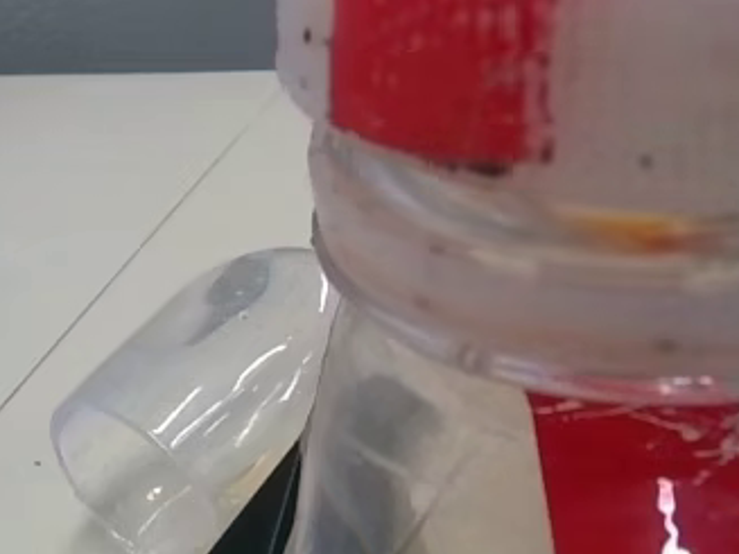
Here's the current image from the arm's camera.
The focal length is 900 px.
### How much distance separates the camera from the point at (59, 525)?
approx. 10.9 in

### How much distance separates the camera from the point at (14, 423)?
approx. 12.7 in

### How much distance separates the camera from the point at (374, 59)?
approx. 2.7 in

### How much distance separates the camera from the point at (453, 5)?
approx. 2.5 in

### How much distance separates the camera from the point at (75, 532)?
approx. 10.7 in

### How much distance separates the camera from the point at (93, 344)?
approx. 14.2 in

